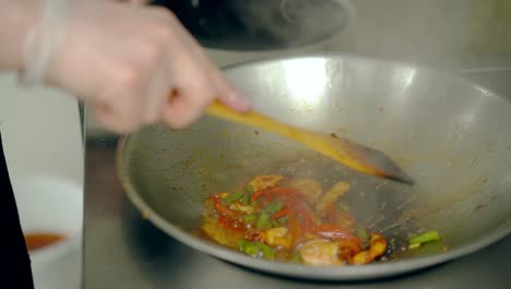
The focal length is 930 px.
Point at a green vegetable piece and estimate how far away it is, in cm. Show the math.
Pixel: (424, 239)
Opposite edges: (410, 242), (439, 234)
Size in pixels = √((439 - 410)² + (242 - 234)²) = 30 px
Actual size ≈ 2.7 cm
Depth = focal length · actual size / size in pixels = 930 · 2.7 / 30 = 83.7 cm
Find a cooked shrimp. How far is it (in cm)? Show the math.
Pixel: (320, 253)
Opposite edges: (299, 251), (337, 254)
Size in pixels = √((337 - 299)² + (254 - 251)²) = 38 px
Actual size ≈ 3.4 cm
Depth = focal length · actual size / size in pixels = 930 · 3.4 / 38 = 83.2 cm
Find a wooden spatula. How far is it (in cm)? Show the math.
Pixel: (320, 145)
Opposite edges: (211, 105), (412, 180)
Size in pixels = √((412 - 211)² + (180 - 105)²) = 215 px
Actual size ≈ 20.4 cm
Depth = focal length · actual size / size in pixels = 930 · 20.4 / 215 = 88.2 cm
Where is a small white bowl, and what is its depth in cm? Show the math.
Pixel: (50, 214)
Opposite edges: (40, 175), (60, 256)
Size in pixels = √((60 - 40)² + (256 - 175)²) = 83 px
Actual size ≈ 11.7 cm
Depth = focal length · actual size / size in pixels = 930 · 11.7 / 83 = 131.1 cm
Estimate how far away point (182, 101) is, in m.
0.69
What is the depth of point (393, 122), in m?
0.98
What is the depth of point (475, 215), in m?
0.84
